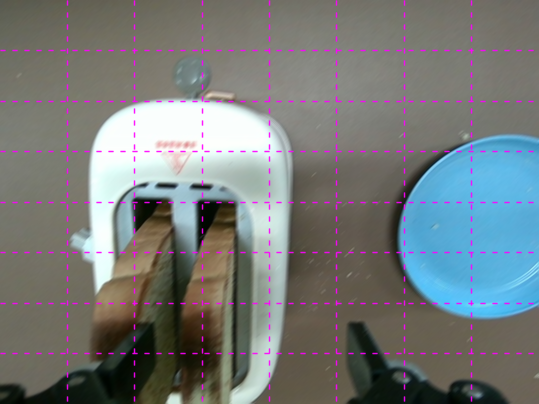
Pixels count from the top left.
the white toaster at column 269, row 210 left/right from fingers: 0.9 cm to the right
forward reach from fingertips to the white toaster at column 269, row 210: 4.3 cm
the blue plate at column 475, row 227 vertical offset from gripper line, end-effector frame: 2.1 cm up
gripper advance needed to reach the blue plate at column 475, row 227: 19.5 cm
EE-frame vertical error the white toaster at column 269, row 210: 5.6 cm up
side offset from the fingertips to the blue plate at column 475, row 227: 23.3 cm to the right
